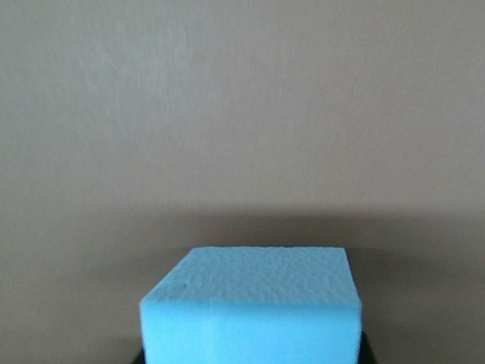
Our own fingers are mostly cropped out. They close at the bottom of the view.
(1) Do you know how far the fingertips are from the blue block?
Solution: 5.1 cm
